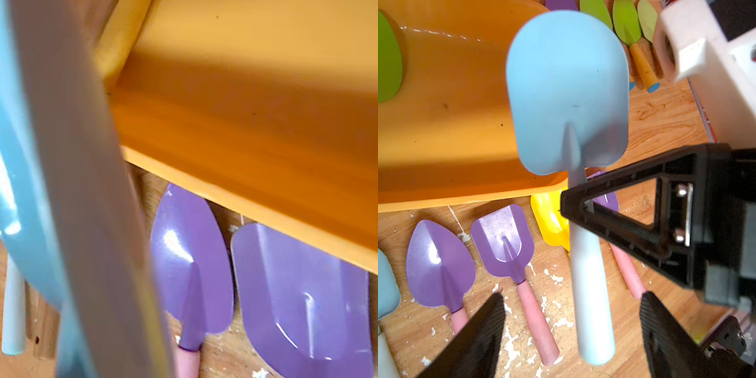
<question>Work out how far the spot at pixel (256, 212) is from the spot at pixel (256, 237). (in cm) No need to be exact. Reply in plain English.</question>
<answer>That's roughly 7 centimeters.</answer>
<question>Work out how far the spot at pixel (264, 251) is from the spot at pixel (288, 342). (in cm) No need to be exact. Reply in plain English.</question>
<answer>That's roughly 5 centimeters.</answer>
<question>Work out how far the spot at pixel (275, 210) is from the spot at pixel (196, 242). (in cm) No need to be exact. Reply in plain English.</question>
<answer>That's roughly 11 centimeters.</answer>
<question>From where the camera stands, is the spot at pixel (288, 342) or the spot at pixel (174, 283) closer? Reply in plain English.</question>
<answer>That would be the spot at pixel (288, 342).</answer>
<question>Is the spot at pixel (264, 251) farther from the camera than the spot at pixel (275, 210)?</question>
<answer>yes</answer>
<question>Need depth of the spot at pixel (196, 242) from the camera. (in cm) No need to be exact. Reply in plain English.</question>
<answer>Maybe 31 centimeters.</answer>
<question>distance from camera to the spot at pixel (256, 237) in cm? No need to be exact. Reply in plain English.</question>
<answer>It's about 27 centimeters away.</answer>
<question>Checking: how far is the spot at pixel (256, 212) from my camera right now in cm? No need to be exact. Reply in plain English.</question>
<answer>Looks like 21 centimeters.</answer>
